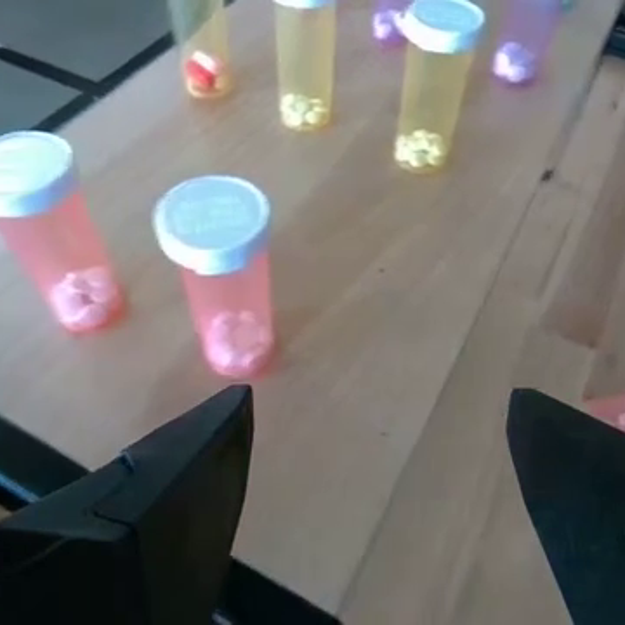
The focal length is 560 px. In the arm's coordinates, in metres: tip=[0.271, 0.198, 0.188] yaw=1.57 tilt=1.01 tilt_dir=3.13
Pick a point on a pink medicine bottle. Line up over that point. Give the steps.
Pink medicine bottle: pixel (210, 217)
Where the gripper would land: (375, 513)
Offset right in the picture ≈ -0.040 m
Offset up in the picture ≈ 0.048 m
Picture right, in the arm's axes = (cos(yaw), sin(yaw)) = (cos(1.57), sin(1.57)) = (0.001, 1.000)
Picture up, in the arm's axes = (-sin(yaw), cos(yaw)) = (-1.000, 0.001)
Move = offset right * picture right + offset up * picture up = -0.040 * (0.001, 1.000) + 0.048 * (-1.000, 0.001) = (-0.048, -0.040) m
Goal = tip + move = (0.271, 0.198) + (-0.048, -0.040) = (0.223, 0.158) m
Distance to move = sqrt((-0.048)^2 + (-0.040)^2) = 0.062 m
Lined up before moving (within 0.02 m)? 0.062 >= 0.02, so no
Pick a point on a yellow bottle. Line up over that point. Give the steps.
Yellow bottle: pixel (296, 106)
Where the gripper would land: (375, 513)
Offset right in the picture ≈ -0.029 m
Offset up in the picture ≈ 0.174 m
Picture right, in the arm's axes = (cos(yaw), sin(yaw)) = (cos(1.57), sin(1.57)) = (0.001, 1.000)
Picture up, in the arm's axes = (-sin(yaw), cos(yaw)) = (-1.000, 0.001)
Move = offset right * picture right + offset up * picture up = -0.029 * (0.001, 1.000) + 0.174 * (-1.000, 0.001) = (-0.174, -0.029) m
Goal = tip + move = (0.271, 0.198) + (-0.174, -0.029) = (0.097, 0.169) m
Distance to move = sqrt((-0.174)^2 + (-0.029)^2) = 0.176 m
Lined up before moving (within 0.02 m)? 0.176 >= 0.02, so no
